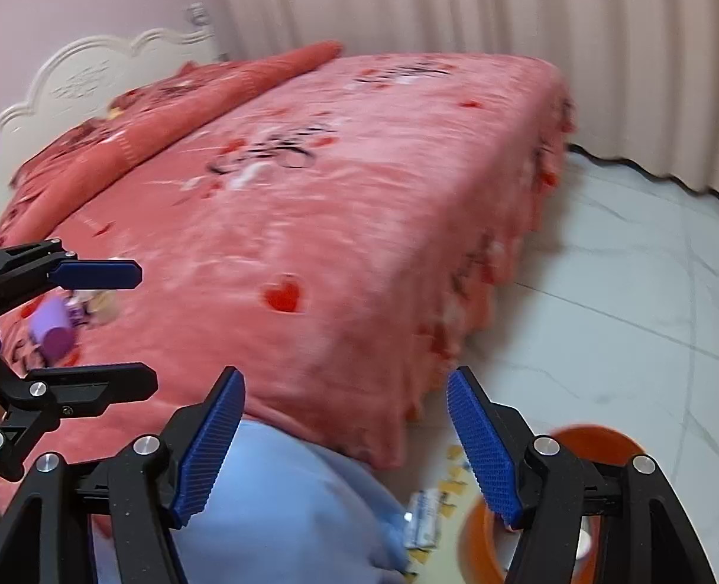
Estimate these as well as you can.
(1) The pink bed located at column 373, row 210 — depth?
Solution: Roughly 45.3 cm.
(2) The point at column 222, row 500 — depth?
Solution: Roughly 21.3 cm.
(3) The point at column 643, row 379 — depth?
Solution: Roughly 67.7 cm.
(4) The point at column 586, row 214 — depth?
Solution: Roughly 113.1 cm.
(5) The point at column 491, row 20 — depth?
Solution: Roughly 113.9 cm.
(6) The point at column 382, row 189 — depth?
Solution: Roughly 47.9 cm.
